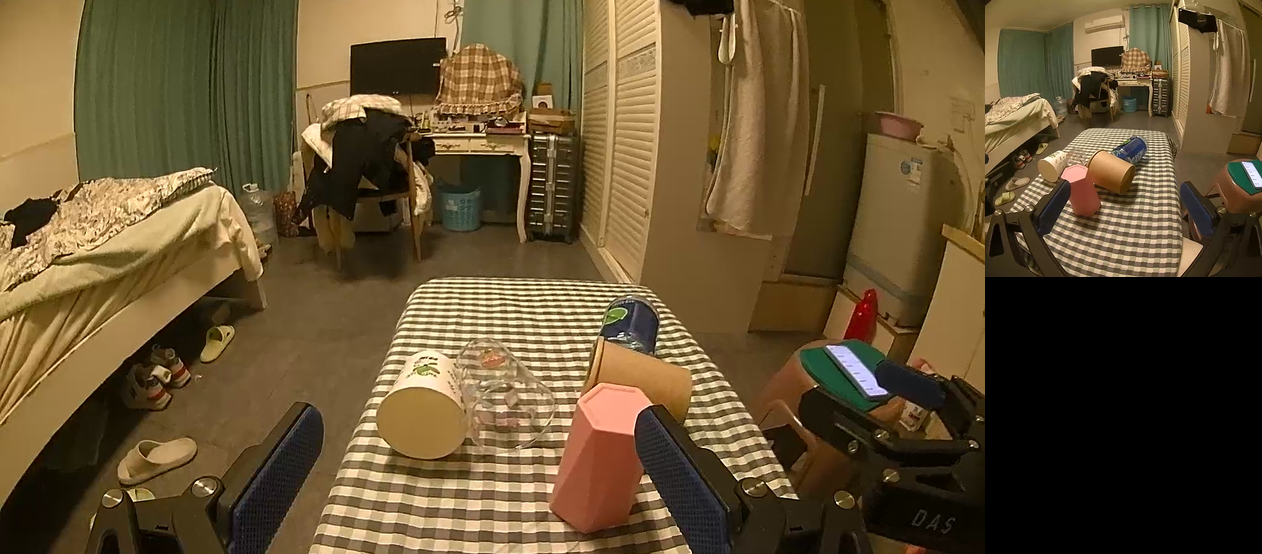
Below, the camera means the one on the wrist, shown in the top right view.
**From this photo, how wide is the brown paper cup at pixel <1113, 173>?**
7.2 cm

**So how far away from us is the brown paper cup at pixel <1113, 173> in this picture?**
25.5 cm

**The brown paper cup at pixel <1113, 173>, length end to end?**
10.4 cm

